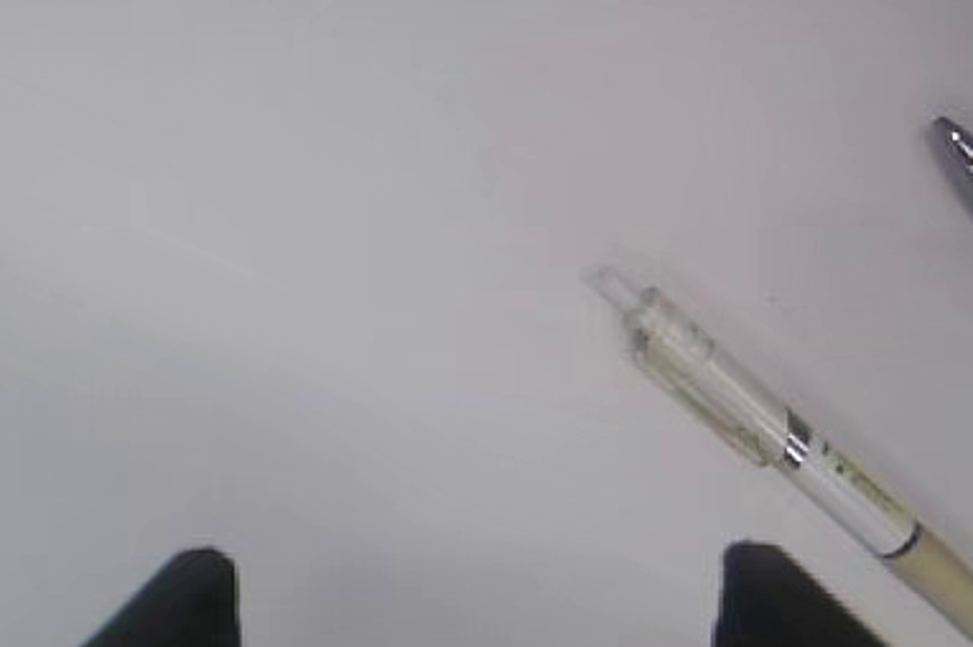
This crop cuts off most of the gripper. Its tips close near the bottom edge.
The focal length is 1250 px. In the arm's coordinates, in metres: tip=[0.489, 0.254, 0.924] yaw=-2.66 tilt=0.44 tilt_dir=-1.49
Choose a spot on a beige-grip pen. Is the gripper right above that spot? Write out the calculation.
Beige-grip pen: pixel (673, 350)
Spot straight below the gripper: (334, 471)
Offset right in the image ~ 0.077 m
Offset up in the image ~ 0.029 m
Image right, in the arm's axes = (cos(yaw), sin(yaw)) = (cos(-2.66), sin(-2.66)) = (-0.886, -0.463)
Image up, in the arm's axes = (-sin(yaw), cos(yaw)) = (0.463, -0.886)
Move = offset right * image right + offset up * image up = 0.077 * (-0.886, -0.463) + 0.029 * (0.463, -0.886) = (-0.055, -0.061) m
New position = tip + move = (0.489, 0.254) + (-0.055, -0.061) = (0.434, 0.193) m
Length of the move = sqrt((-0.055)**2 + (-0.061)**2) = 0.082 m
Lined up (within 0.02 m)? 0.082 >= 0.02, so no
